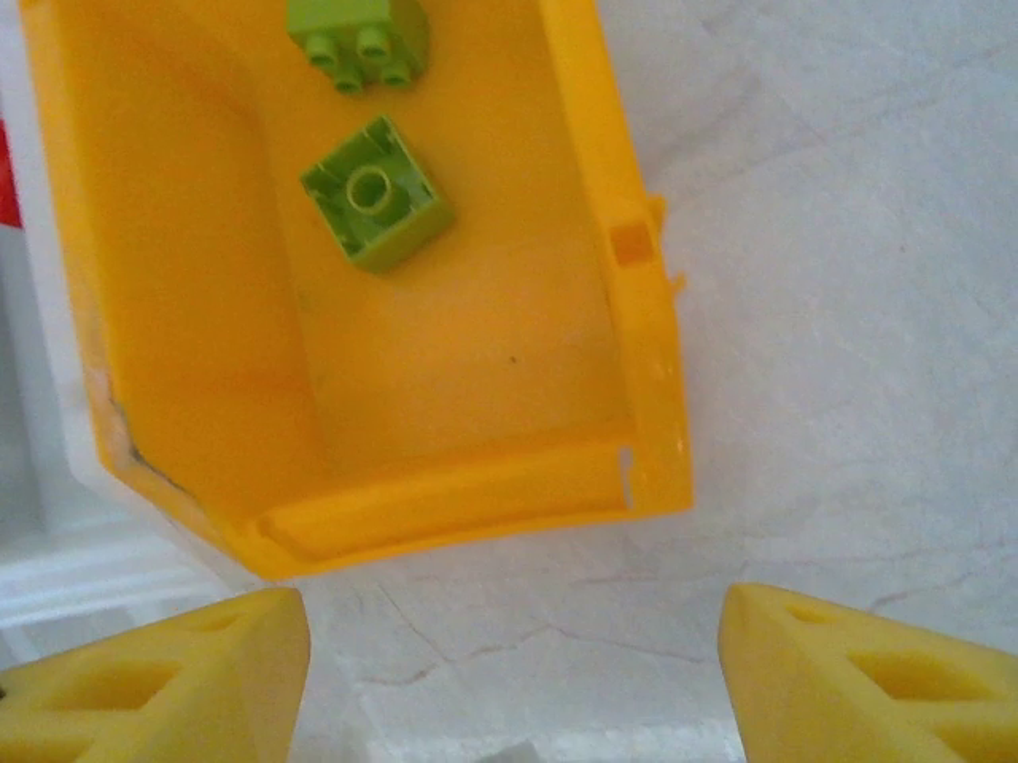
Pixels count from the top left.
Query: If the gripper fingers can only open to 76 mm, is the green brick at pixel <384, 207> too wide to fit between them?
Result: no
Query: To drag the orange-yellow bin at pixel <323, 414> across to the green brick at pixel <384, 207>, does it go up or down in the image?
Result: up
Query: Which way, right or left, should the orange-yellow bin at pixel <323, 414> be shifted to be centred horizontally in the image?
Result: right
